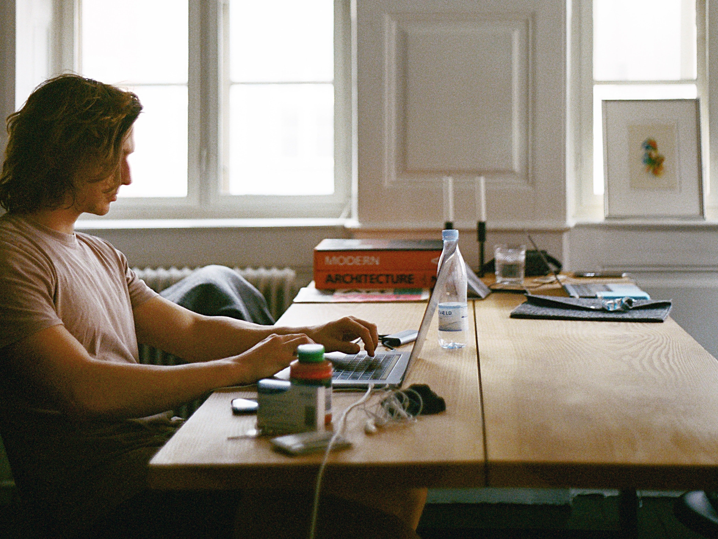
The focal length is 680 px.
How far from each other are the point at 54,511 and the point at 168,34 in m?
2.20

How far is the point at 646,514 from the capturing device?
226 cm

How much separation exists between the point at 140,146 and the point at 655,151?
2066mm

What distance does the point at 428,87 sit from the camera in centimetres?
246

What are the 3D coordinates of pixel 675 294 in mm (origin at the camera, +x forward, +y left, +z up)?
(2503, -1176, -92)

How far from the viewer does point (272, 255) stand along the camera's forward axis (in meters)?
2.61

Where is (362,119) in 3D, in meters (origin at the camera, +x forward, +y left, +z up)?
(2.48, -0.01, 0.55)

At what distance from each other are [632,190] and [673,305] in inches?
17.9

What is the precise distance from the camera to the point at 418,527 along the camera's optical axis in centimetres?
225

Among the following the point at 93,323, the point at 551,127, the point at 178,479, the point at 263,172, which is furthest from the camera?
the point at 263,172

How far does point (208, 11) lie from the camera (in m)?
2.79

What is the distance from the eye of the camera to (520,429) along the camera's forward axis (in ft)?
2.82

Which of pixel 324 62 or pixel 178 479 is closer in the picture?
pixel 178 479

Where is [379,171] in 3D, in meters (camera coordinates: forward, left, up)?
(2.49, -0.08, 0.36)

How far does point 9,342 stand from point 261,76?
2.04 metres

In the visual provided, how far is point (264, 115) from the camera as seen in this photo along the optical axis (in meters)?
2.86

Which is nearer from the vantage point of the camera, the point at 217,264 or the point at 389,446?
the point at 389,446

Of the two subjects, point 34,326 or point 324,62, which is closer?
point 34,326

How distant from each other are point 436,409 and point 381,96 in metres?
1.74

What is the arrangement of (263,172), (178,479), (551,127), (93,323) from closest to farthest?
(178,479), (93,323), (551,127), (263,172)

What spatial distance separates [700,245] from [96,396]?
2.21 m

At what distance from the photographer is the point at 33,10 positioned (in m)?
2.69

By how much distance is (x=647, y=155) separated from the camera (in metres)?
2.53
